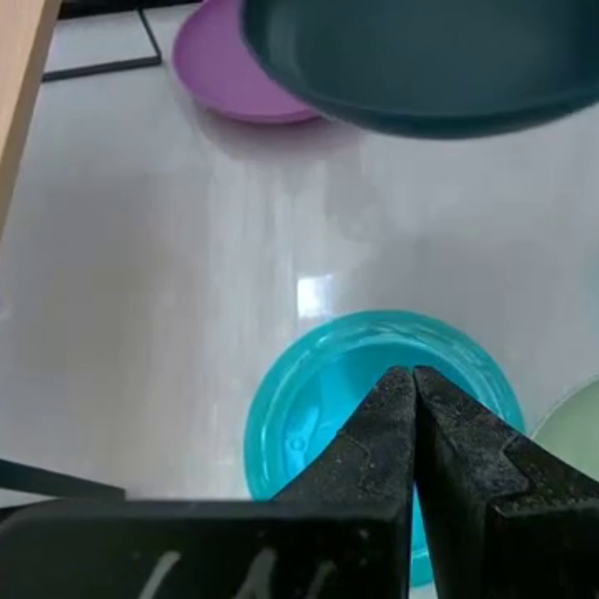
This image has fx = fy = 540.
Distance from the fingertips to the glossy translucent round pink plate at [228, 84]: 412 mm.
In the plane at right angles to the fingers, the tool must move to align with the black plate at [413, 67] by 10 mm right and 72 mm up.
